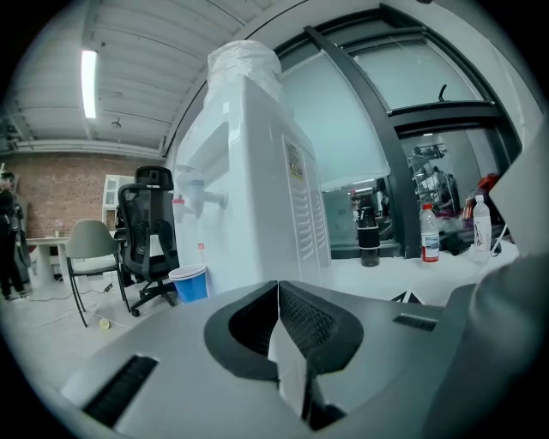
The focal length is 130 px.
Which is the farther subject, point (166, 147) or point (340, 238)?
point (166, 147)

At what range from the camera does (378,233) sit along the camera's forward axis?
1.472ft

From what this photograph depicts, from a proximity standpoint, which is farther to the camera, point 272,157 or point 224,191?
point 224,191

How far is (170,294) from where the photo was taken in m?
0.870

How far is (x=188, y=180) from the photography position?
5.90 inches

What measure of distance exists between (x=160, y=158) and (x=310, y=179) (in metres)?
3.701

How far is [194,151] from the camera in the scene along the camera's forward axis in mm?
185

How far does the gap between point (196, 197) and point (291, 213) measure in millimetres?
132

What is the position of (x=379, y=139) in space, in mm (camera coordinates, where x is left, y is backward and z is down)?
(-521, -486, -403)

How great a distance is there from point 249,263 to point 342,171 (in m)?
0.737

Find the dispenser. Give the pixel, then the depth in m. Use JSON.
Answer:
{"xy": [249, 181], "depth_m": 0.123}

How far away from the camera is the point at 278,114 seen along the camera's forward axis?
0.189 meters

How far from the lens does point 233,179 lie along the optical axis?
0.425 ft

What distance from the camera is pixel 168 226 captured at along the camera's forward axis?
2.809 ft

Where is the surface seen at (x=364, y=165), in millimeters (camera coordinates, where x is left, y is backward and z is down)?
(-469, -583, -284)

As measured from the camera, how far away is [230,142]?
0.132m

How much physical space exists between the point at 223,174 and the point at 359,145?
747 millimetres

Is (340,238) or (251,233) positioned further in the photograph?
(340,238)
